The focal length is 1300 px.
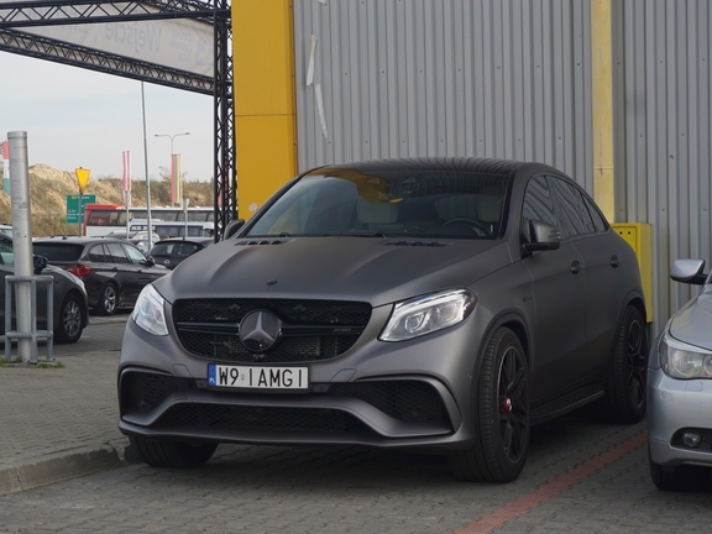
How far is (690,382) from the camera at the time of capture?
5652mm

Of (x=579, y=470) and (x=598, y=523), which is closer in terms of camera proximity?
(x=598, y=523)

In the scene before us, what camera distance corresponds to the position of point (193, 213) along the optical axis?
7703 cm

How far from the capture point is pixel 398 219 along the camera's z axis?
23.6ft

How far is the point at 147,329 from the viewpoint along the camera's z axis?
6.46 m

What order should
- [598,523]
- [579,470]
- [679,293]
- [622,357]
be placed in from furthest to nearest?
[679,293]
[622,357]
[579,470]
[598,523]

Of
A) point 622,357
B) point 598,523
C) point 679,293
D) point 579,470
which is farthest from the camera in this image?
point 679,293

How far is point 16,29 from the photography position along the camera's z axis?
1142 inches

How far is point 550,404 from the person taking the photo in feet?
23.5

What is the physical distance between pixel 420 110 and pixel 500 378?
7.22m

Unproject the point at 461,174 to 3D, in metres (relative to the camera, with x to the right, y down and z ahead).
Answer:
(0.62, -0.54, 7.57)

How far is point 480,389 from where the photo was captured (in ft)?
20.0

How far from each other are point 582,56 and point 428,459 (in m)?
6.31

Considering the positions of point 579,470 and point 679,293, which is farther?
point 679,293

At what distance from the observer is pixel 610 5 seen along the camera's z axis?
12.2 meters

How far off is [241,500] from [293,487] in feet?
1.24

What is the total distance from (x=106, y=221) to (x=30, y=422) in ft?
216

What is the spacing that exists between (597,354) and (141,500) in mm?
3089

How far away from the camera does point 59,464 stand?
6902 mm

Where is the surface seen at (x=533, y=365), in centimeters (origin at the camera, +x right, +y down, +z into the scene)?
(93, 51, 678)

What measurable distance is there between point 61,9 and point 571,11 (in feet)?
54.2

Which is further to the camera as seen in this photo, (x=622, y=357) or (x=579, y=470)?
(x=622, y=357)

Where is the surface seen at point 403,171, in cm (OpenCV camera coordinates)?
(28, -57, 765)
